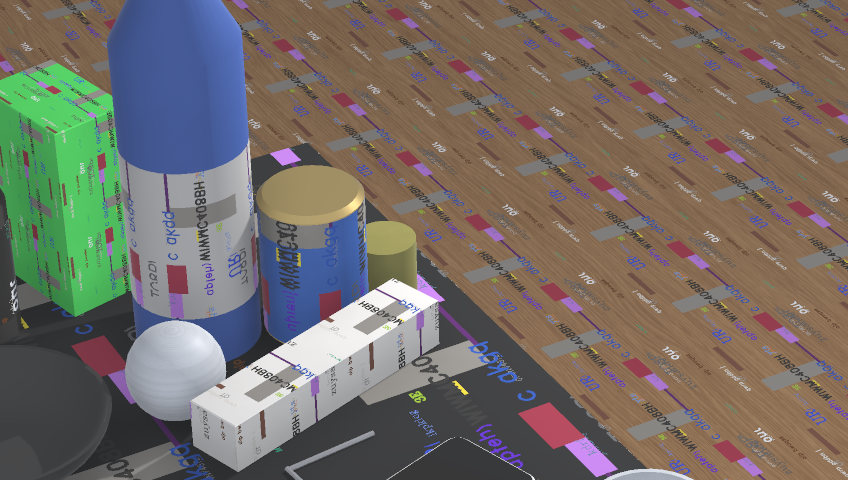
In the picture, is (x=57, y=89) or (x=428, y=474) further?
(x=57, y=89)

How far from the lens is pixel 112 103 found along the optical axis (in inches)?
68.56

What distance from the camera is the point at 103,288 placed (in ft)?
5.889

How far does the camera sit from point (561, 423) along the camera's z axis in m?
1.671

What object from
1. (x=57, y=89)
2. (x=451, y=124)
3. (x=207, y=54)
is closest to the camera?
(x=207, y=54)

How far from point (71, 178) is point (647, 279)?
1.275 meters

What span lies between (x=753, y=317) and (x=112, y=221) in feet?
3.988

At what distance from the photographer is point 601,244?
116.81 inches

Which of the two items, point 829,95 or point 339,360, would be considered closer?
point 339,360

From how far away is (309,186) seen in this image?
172.0cm

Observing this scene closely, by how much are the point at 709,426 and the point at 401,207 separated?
555 millimetres

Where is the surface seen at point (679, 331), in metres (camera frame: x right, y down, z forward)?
(0.285, 0.102, 2.813)

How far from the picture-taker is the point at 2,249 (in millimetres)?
1730

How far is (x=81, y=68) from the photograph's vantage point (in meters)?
3.356

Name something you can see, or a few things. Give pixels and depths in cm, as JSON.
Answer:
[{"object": "can", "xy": [310, 247], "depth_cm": 169.7}]

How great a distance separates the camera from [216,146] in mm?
1649

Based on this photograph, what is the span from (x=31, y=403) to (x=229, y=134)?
22.6 centimetres

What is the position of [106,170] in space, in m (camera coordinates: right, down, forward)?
(-0.220, -0.048, 1.752)
